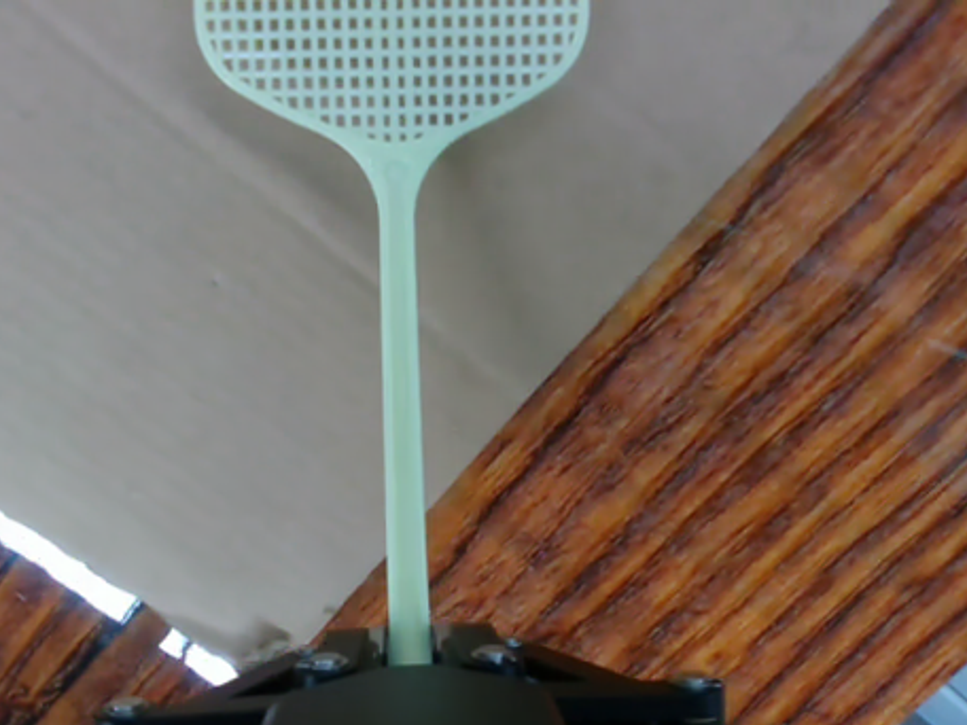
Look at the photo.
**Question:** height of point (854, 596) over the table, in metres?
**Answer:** 0.000

